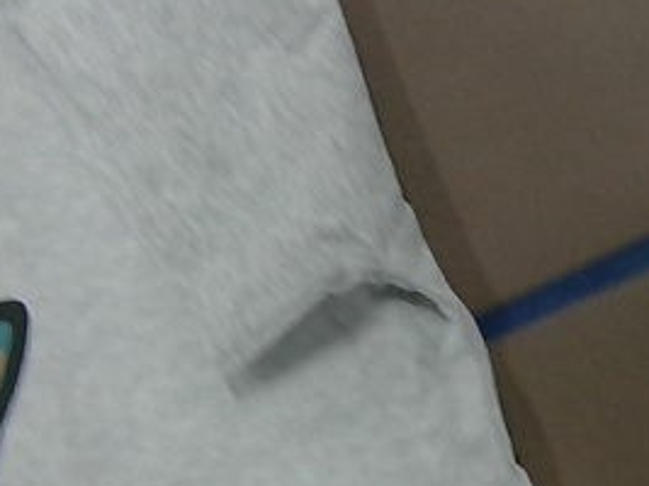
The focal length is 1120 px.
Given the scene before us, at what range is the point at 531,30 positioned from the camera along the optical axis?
0.351 meters

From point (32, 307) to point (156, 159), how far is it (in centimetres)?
7.1

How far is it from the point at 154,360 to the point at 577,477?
0.151m

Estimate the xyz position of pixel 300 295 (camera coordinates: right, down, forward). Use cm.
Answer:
(-0.7, 1.6, 35.2)

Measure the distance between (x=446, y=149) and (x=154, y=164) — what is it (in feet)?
0.348

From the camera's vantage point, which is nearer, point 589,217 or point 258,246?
point 589,217

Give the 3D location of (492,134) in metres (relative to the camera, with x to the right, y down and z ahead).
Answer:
(0.053, -0.034, 0.352)

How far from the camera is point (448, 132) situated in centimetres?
35.9

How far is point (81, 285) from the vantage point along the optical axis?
411 mm

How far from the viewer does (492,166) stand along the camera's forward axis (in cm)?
35.0

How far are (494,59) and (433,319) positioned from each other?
3.36 inches

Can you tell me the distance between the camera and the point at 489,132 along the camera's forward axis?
1.156 feet

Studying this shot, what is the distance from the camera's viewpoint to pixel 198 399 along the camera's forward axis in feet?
1.256

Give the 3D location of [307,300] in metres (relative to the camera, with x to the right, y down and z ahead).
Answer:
(-0.005, 0.018, 0.351)

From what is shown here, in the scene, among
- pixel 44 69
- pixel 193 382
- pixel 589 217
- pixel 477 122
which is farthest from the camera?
pixel 44 69

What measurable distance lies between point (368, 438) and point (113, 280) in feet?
0.368

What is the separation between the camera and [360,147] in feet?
1.175

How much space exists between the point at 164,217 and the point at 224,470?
0.292 ft

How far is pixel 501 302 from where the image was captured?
342 mm

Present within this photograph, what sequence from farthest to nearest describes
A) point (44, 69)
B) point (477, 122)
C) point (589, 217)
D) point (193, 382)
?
point (44, 69) → point (193, 382) → point (477, 122) → point (589, 217)

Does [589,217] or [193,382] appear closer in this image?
[589,217]

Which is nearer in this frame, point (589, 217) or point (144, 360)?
point (589, 217)

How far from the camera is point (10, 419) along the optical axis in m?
0.416
